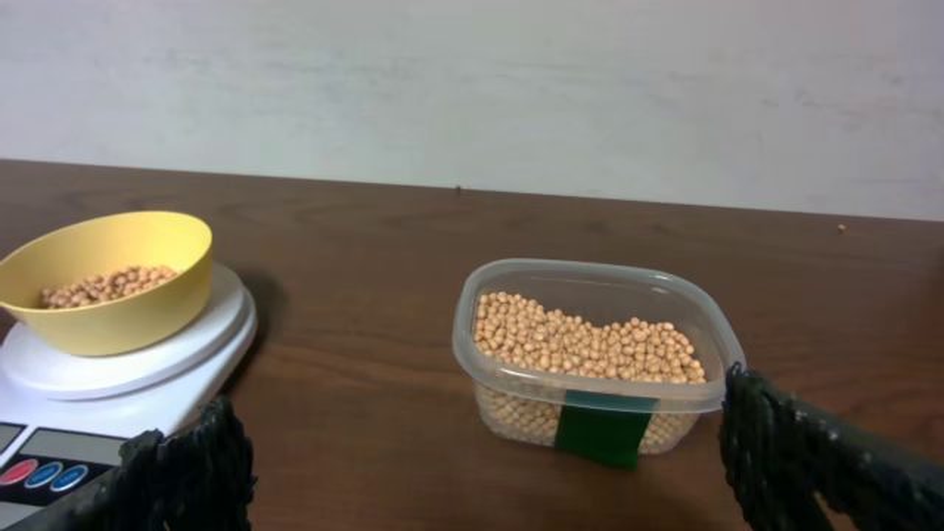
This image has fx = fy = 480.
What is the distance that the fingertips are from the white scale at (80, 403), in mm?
293

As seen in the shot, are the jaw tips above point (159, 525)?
yes

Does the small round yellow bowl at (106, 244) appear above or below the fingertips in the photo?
above

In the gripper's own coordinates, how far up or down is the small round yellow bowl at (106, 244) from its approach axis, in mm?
58 down

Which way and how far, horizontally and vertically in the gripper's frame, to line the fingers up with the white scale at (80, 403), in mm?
227 left, 118 down

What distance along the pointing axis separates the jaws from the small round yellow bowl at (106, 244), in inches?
9.5

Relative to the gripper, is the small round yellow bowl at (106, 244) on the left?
yes

